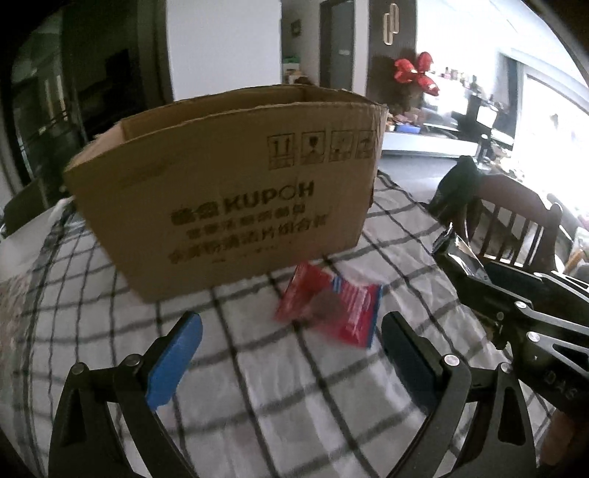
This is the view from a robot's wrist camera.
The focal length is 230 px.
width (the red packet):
48 millimeters
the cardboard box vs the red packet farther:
The red packet
